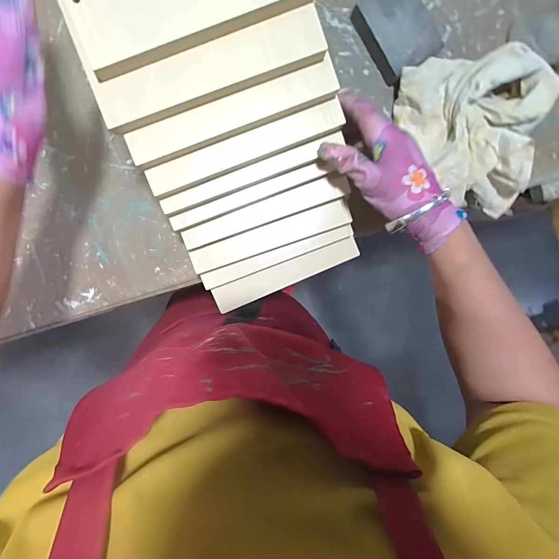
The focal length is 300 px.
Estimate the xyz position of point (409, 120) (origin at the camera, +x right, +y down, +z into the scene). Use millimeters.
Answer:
(160, -200, 378)

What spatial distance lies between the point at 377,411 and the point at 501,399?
14.6cm

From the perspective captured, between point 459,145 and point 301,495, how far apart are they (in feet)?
1.29

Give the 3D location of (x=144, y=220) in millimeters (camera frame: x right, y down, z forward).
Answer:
(-182, -80, 382)

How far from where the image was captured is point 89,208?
1.234 feet

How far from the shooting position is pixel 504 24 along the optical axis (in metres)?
0.40

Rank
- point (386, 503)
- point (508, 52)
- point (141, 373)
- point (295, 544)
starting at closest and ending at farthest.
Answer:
point (295, 544)
point (386, 503)
point (141, 373)
point (508, 52)

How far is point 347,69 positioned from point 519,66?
193 millimetres

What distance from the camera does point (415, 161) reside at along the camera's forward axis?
0.28m

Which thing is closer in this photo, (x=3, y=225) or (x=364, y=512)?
(x=364, y=512)

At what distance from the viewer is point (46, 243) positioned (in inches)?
14.72

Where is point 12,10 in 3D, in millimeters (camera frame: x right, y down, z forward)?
(-174, -175, 175)

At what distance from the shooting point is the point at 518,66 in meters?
0.36

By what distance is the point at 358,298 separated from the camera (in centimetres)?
134.6

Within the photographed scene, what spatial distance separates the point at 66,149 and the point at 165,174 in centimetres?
20.2

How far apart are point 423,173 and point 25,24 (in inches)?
12.94

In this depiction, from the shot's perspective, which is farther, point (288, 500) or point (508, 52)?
point (508, 52)

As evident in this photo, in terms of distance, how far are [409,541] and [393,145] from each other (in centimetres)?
28.6

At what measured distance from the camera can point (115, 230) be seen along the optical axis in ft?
1.25

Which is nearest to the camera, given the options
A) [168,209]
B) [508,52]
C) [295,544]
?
[295,544]

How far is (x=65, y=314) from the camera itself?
0.39 metres

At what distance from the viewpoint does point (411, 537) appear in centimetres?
16.0
